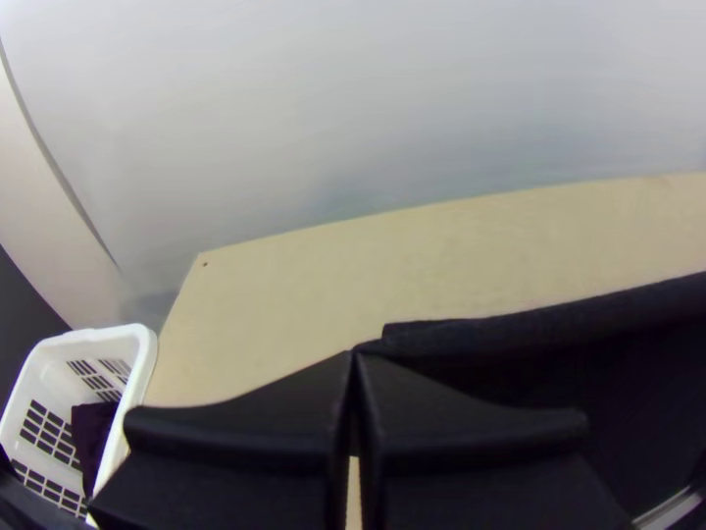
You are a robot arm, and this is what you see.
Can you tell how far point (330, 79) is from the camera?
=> ~37.7 centimeters
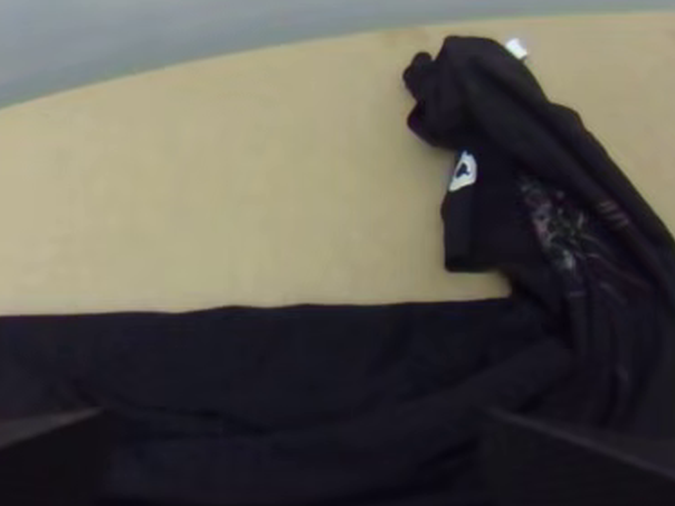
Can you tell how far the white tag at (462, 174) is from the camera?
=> ~40.0 centimeters
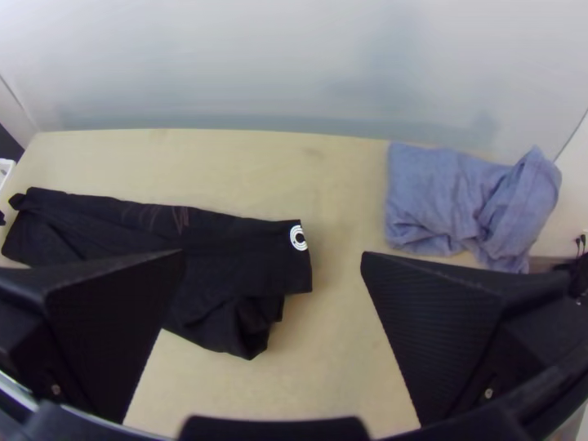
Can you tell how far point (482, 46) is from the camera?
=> ~32.0 centimeters
